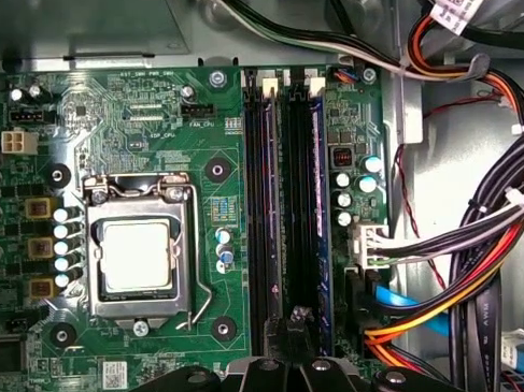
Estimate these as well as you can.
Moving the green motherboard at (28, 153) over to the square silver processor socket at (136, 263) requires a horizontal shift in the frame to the right.
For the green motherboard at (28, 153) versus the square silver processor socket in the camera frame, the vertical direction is up.
